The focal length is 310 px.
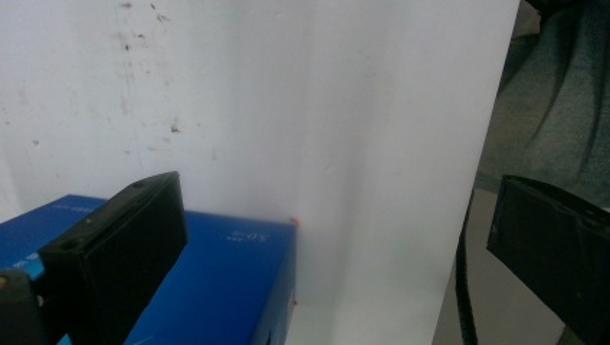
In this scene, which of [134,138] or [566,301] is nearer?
[566,301]

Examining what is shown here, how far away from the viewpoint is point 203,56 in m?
0.249

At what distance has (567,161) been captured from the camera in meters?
0.319

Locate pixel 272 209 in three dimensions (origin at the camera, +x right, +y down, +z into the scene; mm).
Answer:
(-29, 34, 286)

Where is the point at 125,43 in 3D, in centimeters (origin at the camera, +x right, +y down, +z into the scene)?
(-14.8, -10.7, 25.6)

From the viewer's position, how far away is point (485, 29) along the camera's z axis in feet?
0.692

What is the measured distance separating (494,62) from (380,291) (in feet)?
0.706

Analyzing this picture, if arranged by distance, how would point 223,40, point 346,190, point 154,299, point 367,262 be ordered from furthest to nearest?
point 367,262 > point 346,190 > point 223,40 > point 154,299

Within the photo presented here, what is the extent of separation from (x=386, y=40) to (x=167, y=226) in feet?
0.661

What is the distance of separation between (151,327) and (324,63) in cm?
20.7

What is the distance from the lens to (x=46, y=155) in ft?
1.018

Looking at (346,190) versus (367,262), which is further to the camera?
(367,262)

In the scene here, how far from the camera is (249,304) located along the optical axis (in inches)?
7.66

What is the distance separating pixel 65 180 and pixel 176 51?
0.188 m

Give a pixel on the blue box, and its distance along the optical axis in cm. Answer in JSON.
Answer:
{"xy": [216, 281], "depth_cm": 21.2}

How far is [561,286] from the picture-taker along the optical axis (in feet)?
0.231

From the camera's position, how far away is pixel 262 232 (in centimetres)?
27.1

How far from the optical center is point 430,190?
255 mm
